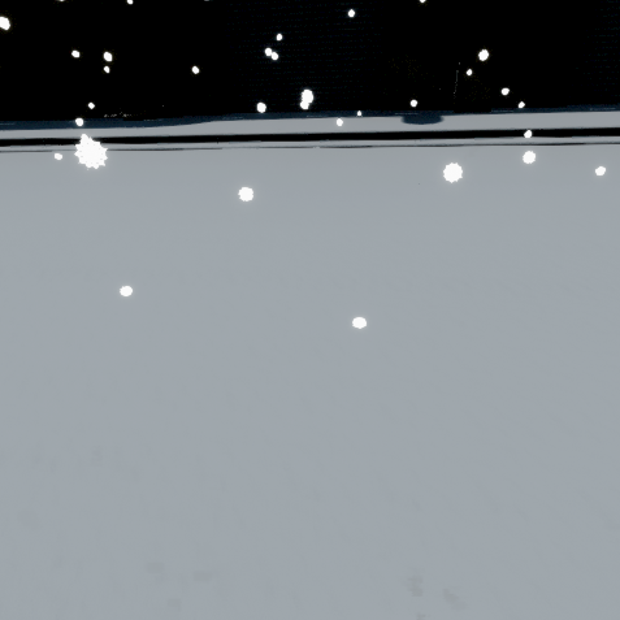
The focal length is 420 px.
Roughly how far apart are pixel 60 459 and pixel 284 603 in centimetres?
198

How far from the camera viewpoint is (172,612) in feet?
7.00

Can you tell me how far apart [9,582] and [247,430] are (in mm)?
1592

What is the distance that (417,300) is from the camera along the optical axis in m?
4.45

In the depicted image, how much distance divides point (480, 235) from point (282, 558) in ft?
16.0

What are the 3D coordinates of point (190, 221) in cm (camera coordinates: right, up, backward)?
(-189, 139, -687)

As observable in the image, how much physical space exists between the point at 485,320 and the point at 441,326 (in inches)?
18.4

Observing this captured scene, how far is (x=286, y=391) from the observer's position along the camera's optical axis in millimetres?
3449

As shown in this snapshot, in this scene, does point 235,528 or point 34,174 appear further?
point 34,174

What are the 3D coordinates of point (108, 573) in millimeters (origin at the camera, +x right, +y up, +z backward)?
(-1141, -1506, -2330)

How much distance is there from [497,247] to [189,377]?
4137 millimetres

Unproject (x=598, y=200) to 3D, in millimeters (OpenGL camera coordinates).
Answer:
(4581, 1714, -6499)

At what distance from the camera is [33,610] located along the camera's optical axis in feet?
7.25

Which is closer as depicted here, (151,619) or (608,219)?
(151,619)

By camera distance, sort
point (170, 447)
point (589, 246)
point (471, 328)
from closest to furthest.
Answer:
point (170, 447), point (471, 328), point (589, 246)

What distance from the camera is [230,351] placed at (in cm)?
397

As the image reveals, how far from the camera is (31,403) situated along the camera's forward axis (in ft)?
11.8

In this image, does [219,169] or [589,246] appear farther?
[219,169]

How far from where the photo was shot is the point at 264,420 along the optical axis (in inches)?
126

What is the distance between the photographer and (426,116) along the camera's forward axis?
11.6 metres

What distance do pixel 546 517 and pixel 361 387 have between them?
157 centimetres

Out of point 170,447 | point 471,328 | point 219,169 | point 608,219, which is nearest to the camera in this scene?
point 170,447

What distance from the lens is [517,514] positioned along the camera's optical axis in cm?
242
